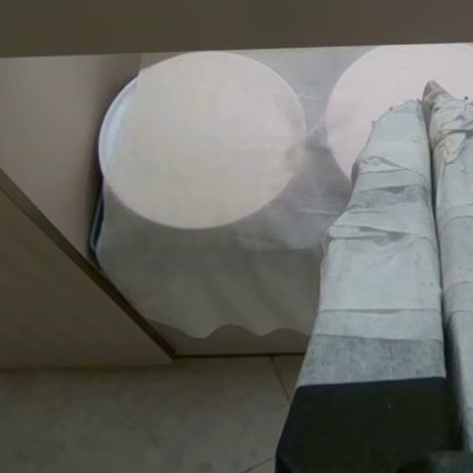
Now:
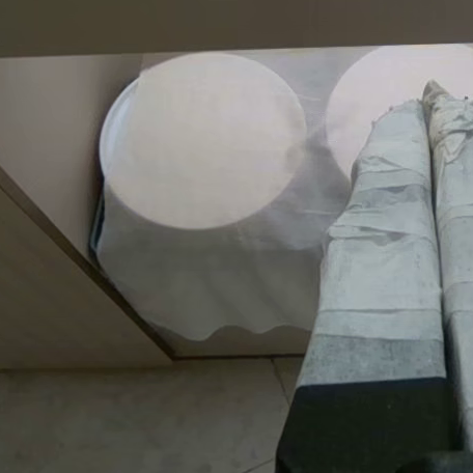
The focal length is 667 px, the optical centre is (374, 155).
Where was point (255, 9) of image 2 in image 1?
[254, 9]
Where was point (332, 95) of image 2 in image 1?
[332, 95]
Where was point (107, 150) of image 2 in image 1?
[106, 150]
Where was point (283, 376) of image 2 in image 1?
[283, 374]
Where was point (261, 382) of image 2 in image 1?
[262, 380]
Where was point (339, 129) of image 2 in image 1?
[339, 128]
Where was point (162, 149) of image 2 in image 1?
[161, 149]
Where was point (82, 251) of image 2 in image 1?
[81, 251]
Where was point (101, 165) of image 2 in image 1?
[100, 165]
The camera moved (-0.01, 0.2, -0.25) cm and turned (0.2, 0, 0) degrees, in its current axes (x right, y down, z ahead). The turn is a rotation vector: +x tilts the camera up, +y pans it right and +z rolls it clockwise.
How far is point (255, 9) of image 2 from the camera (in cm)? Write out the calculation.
Same point in image 1: (254, 9)
Lens distortion: small
With the camera's turn undone = (254, 9) rotated by (-0.2, 0, 0) degrees = (254, 11)
Shift in y = 11 − 9 = 2 px, too small to triangulate
Depth ≈ 41.6 cm
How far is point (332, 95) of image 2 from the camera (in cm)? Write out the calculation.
Same point in image 1: (332, 95)
Lens distortion: small
With the camera's turn undone = (332, 95) rotated by (-0.2, 0, 0) degrees = (332, 97)
Shift in y = 97 − 95 = 2 px, too small to triangulate
Depth ≈ 82.3 cm
